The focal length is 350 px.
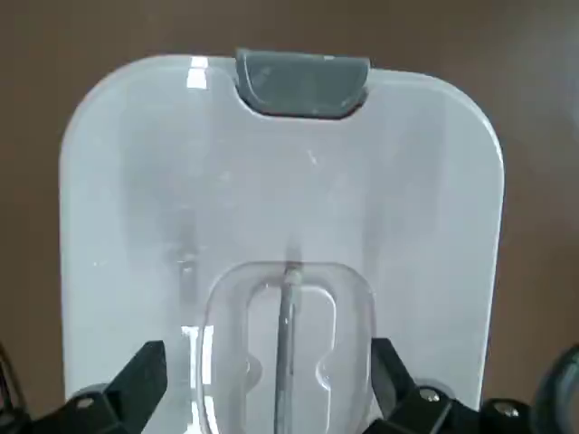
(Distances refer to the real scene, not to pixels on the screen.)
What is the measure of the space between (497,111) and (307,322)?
29.1 cm

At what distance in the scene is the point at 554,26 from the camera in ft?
1.092

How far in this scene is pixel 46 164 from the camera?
1.002ft

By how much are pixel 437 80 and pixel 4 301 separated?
15.46 inches

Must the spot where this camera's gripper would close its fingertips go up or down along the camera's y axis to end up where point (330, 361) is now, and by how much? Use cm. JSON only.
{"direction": "down", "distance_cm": 2.6}

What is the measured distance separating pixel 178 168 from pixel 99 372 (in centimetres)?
10.7

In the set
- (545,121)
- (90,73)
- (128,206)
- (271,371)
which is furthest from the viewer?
(545,121)

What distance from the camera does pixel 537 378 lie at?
1.264 ft

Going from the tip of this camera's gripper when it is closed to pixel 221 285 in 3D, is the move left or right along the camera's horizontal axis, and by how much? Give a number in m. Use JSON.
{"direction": "left", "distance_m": 0.027}

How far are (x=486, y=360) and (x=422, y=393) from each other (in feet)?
1.158

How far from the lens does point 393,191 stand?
0.180 meters

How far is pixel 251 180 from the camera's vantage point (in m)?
0.171

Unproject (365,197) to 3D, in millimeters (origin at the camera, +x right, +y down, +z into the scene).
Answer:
(38, -11, 179)

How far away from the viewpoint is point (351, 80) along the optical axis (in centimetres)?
16.6

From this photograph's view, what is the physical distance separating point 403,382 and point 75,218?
0.155 metres

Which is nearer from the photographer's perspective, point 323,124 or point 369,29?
point 323,124

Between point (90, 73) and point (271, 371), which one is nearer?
point (271, 371)

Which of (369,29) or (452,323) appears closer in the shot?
(452,323)

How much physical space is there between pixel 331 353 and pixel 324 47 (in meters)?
0.259

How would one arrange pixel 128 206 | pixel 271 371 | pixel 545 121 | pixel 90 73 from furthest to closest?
pixel 545 121, pixel 90 73, pixel 271 371, pixel 128 206

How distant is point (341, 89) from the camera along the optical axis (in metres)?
0.167

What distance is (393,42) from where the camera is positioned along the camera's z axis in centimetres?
32.0

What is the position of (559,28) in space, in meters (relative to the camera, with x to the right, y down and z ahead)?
(0.257, -0.182, 0.334)

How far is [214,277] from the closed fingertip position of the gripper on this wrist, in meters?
0.045

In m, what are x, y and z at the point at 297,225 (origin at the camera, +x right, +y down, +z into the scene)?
(0.003, 0.004, 0.177)

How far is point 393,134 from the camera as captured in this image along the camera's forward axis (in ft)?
0.570

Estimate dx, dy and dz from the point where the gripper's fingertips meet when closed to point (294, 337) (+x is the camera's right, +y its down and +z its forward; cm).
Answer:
(1.1, 1.0, 3.5)
